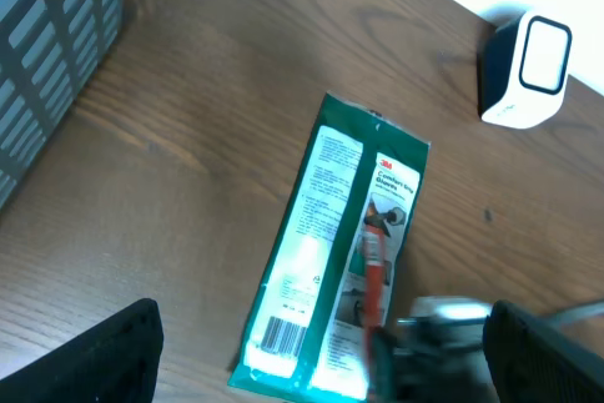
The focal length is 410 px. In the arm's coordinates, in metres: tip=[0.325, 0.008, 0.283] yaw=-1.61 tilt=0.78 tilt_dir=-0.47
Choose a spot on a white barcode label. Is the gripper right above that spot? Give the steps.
White barcode label: pixel (285, 333)
Spot straight below the gripper: (191, 287)
Gap right in the picture ≈ 0.084 m
Gap up in the picture ≈ -0.039 m
Picture right, in the arm's axes = (cos(yaw), sin(yaw)) = (cos(-1.61), sin(-1.61)) = (-0.039, -0.999)
Picture up, in the arm's axes = (-sin(yaw), cos(yaw)) = (0.999, -0.039)
Move = gap right × picture right + gap up × picture up = 0.084 × (-0.039, -0.999) + (-0.039) × (0.999, -0.039) = (-0.042, -0.082) m
New position = tip + move = (0.325, 0.008) + (-0.042, -0.082) = (0.283, -0.074) m
Length of the move = √((-0.042)² + (-0.082)²) = 0.092 m
Lined up (within 0.02 m)? 0.092 ≥ 0.02, so no
